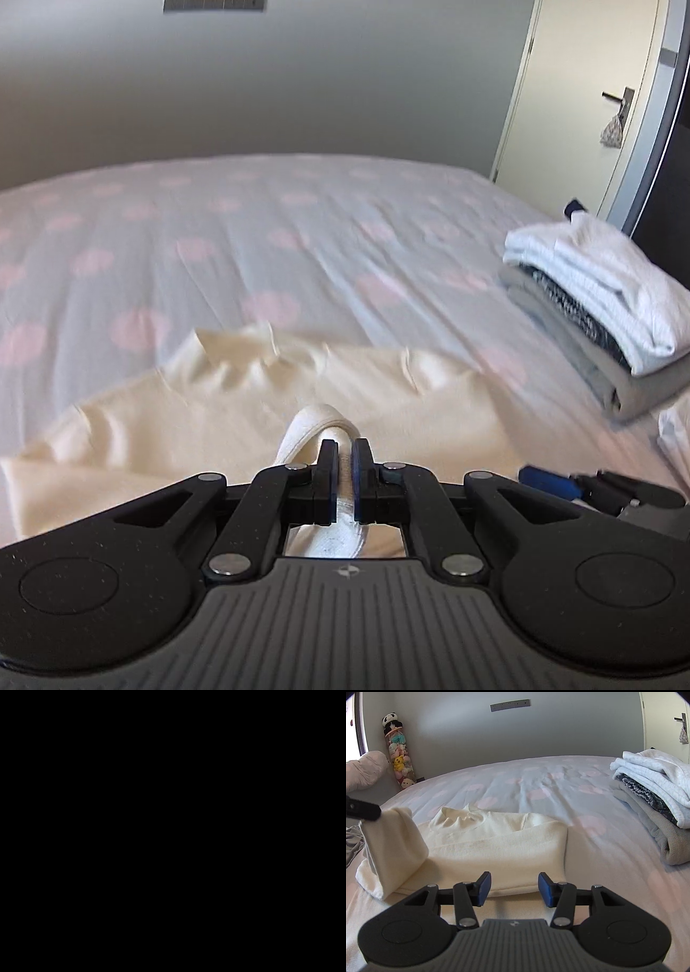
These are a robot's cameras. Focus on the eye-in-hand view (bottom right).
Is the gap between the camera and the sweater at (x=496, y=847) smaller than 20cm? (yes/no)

no

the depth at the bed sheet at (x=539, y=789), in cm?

45.0cm

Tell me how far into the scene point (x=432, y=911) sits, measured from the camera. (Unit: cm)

5.9cm

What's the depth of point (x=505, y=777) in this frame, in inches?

24.3in

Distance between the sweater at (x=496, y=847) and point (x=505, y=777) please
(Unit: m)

0.446m

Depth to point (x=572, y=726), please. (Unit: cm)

140.6cm

